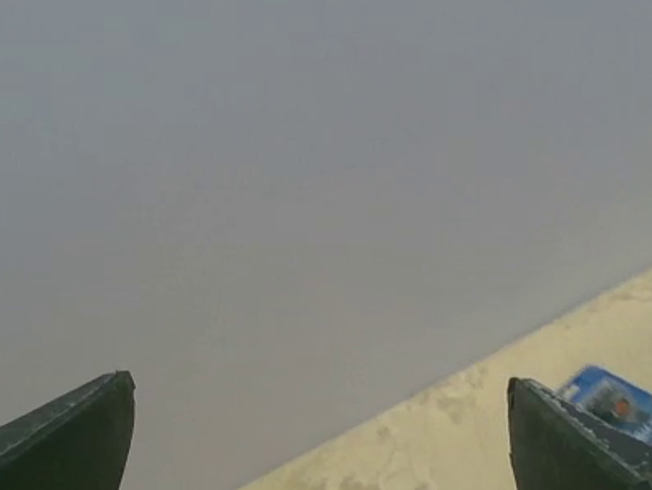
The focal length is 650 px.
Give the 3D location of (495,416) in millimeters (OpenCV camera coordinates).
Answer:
(160, 162, 594)

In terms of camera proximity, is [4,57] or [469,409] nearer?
[4,57]

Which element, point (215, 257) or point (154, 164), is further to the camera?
point (215, 257)

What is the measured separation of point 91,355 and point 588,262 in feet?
1.60

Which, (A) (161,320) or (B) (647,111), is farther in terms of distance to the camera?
(B) (647,111)

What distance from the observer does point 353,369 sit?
2.008 feet

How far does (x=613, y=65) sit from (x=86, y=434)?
580mm

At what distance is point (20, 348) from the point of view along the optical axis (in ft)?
1.62

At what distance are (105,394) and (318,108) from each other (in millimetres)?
394

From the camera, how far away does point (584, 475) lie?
97mm

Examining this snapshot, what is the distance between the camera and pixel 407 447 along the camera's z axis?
59.6 cm

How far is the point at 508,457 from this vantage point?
0.55 meters

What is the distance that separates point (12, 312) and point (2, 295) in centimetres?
1.5

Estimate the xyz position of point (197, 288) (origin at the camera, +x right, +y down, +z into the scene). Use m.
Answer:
(-0.103, 0.036, 0.525)

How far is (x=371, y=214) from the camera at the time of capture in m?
0.55

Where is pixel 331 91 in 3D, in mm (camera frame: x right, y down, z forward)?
(5, -115, 499)

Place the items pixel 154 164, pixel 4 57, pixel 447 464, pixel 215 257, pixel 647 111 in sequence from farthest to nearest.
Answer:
1. pixel 647 111
2. pixel 447 464
3. pixel 215 257
4. pixel 154 164
5. pixel 4 57

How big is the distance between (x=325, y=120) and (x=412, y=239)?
0.456 feet

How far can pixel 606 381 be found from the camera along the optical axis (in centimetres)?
57.9

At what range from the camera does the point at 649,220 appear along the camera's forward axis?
0.67 m

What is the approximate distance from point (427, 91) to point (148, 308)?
28.3 cm

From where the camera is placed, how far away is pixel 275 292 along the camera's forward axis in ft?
1.80

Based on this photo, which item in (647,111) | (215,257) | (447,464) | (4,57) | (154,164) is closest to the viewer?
(4,57)
